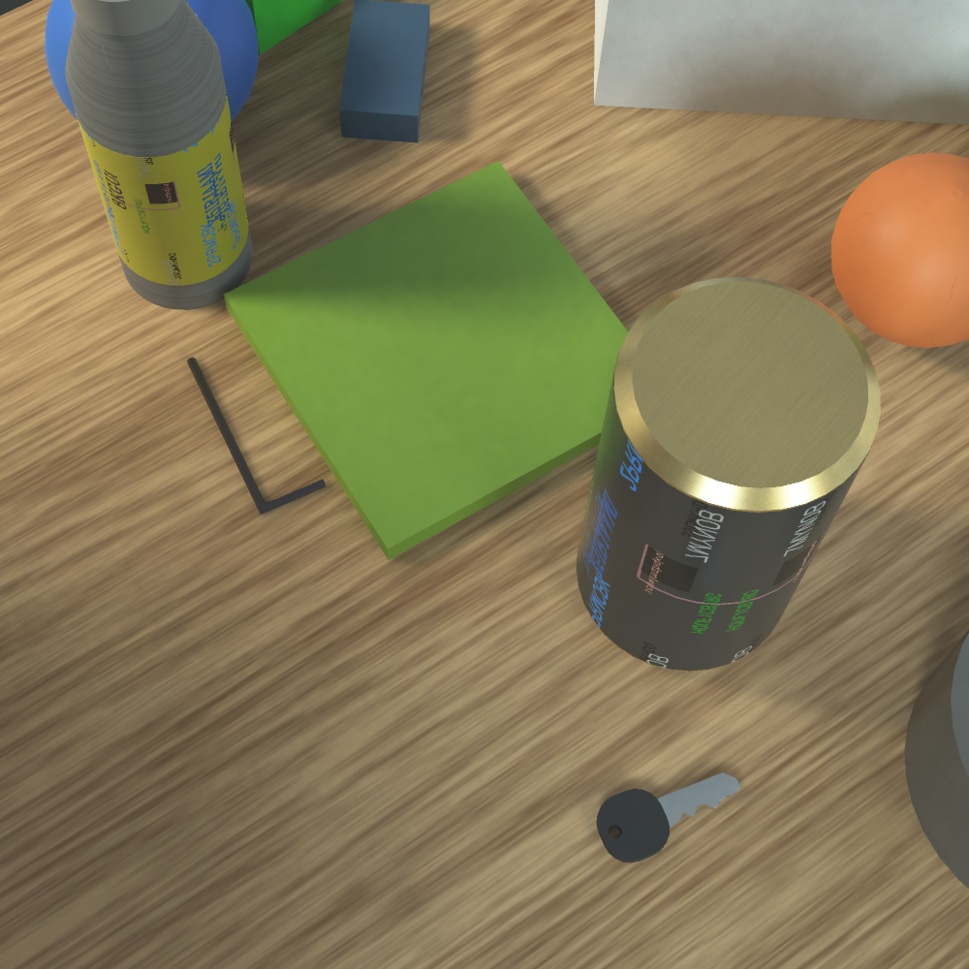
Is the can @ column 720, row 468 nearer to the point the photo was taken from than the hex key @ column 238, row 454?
Yes.
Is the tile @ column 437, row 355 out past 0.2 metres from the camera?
Yes.
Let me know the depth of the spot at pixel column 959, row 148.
0.586 metres.
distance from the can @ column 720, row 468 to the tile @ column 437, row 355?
0.164 metres.
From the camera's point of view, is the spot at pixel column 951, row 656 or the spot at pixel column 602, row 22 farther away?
The spot at pixel column 602, row 22.
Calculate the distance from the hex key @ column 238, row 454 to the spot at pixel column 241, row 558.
0.035 metres.
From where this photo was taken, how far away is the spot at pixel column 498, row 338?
0.535 metres.
